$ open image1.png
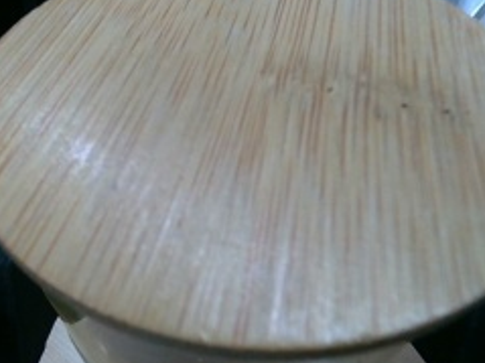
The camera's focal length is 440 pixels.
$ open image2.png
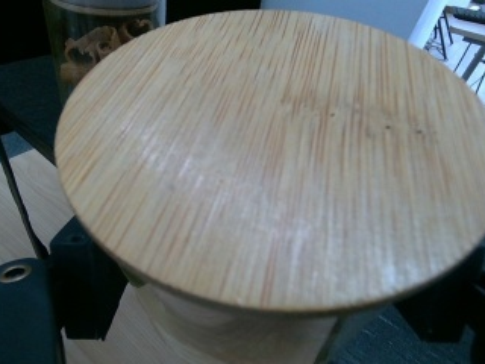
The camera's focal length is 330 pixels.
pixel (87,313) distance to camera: 0.082 m
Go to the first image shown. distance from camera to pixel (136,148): 0.057 m
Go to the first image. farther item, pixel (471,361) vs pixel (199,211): Pixel (471,361)
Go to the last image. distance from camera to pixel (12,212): 0.373 m
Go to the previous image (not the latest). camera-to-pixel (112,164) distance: 0.055 m
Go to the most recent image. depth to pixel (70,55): 0.160 m
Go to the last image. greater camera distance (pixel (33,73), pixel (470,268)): Pixel (33,73)
